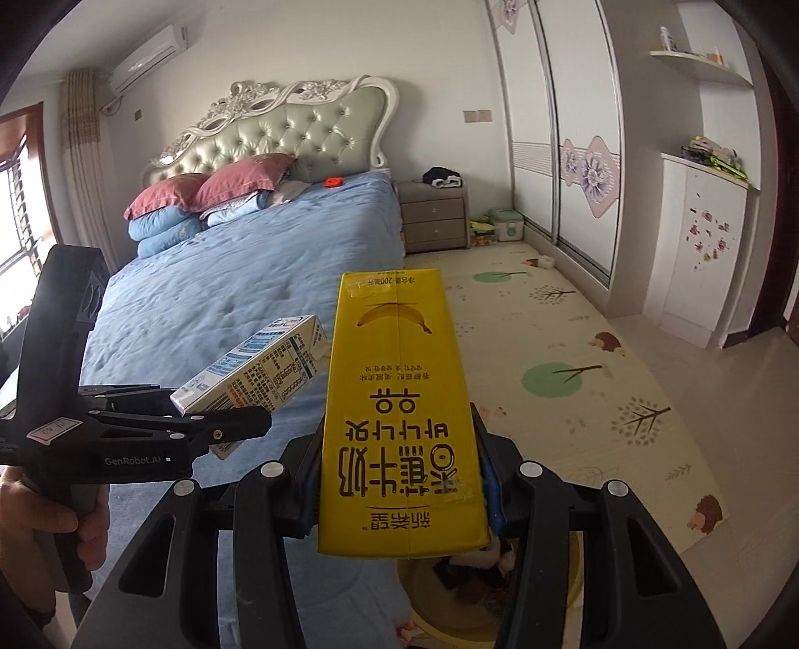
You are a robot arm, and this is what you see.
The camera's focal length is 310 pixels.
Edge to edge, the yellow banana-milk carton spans 5 cm.
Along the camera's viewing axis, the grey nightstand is 175 cm out.
